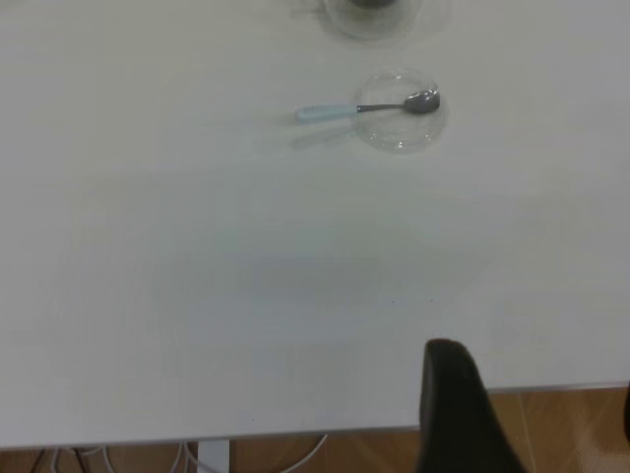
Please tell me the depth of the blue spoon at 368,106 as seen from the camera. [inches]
From where the picture was taken, the blue spoon at 368,106 is about 22.1 in away.
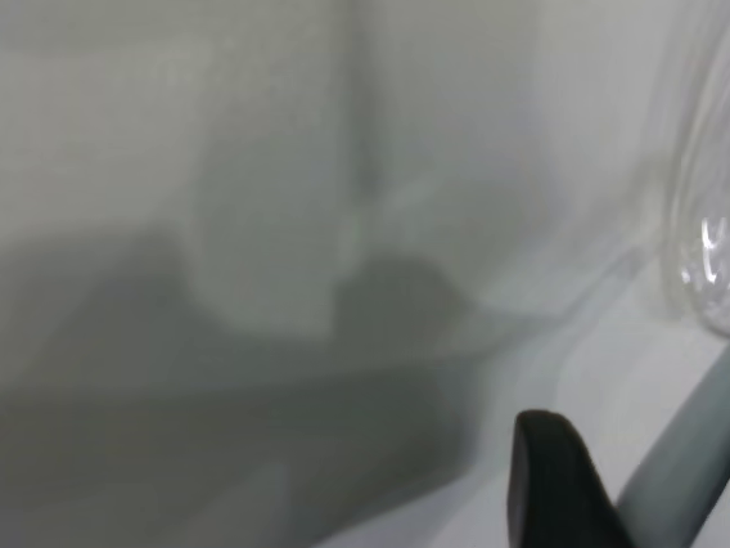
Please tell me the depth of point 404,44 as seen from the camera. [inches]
From where the picture was taken, point 404,44 is about 4.1 in away.
